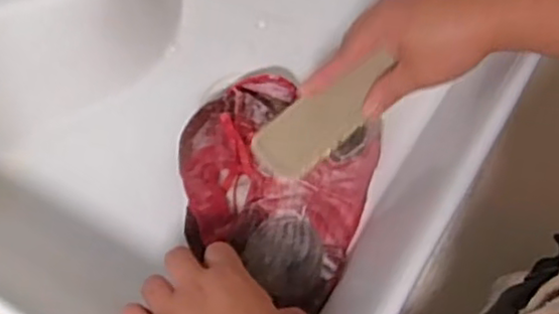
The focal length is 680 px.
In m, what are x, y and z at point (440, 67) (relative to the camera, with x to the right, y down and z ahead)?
(0.105, -0.057, 0.445)

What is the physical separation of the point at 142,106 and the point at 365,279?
0.234m

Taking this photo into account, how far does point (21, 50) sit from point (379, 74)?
258 mm

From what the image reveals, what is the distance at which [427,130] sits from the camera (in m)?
0.521

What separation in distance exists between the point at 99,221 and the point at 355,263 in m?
0.196

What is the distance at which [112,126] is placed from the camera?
54.9cm

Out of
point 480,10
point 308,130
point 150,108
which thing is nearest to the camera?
point 480,10

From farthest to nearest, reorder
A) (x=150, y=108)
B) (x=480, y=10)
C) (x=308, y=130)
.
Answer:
(x=150, y=108), (x=308, y=130), (x=480, y=10)

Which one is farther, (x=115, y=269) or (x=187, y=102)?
(x=187, y=102)

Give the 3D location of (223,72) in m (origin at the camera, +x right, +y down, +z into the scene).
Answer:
(-0.049, -0.072, 0.590)

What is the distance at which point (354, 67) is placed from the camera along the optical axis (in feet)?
1.556

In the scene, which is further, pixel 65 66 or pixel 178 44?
pixel 178 44

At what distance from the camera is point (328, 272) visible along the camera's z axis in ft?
1.534

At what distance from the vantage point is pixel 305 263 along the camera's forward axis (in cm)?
46.2

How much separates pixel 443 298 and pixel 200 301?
0.726 feet

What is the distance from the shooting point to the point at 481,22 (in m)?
0.429

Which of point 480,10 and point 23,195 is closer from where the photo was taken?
point 480,10

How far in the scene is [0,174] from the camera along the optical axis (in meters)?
0.517

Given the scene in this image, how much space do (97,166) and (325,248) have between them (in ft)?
0.637

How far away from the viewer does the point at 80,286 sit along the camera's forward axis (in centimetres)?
48.2

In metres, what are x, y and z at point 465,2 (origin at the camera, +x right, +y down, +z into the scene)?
(0.118, -0.097, 0.435)

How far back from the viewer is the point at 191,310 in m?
0.374

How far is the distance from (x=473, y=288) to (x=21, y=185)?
0.356 metres
